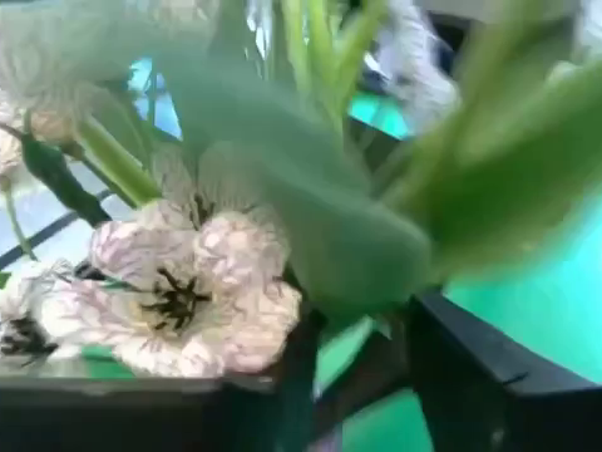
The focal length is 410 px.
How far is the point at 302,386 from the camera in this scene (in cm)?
7.4

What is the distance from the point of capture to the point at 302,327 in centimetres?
7.8

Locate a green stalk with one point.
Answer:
(354,258)

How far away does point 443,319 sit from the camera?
0.260ft

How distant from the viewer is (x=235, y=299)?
0.077 m

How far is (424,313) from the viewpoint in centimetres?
8.5

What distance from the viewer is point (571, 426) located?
0.137 feet

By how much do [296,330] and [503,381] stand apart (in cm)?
3.6

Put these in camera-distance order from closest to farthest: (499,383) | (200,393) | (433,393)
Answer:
(200,393) → (499,383) → (433,393)

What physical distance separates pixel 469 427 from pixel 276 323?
0.037m

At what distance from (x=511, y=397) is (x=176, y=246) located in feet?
0.210

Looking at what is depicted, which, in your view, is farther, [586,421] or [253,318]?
[253,318]

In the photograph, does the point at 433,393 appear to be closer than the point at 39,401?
No

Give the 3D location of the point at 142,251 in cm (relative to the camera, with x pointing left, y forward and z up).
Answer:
(3.1, 8.1, -0.5)

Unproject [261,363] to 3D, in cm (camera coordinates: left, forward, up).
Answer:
(0.6, 6.4, -2.2)

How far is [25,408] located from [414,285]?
77 millimetres

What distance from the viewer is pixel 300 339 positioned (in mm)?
73

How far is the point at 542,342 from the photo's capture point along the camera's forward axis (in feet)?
1.098
